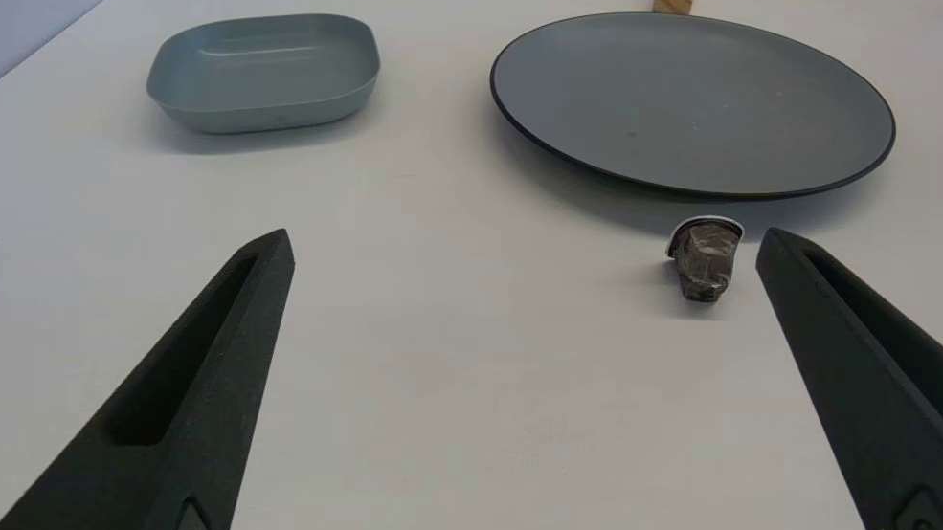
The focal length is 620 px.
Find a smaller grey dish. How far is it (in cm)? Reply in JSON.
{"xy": [262, 73], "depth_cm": 40.2}
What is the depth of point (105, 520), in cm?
6.3
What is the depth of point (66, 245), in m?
0.28
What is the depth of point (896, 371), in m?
0.08
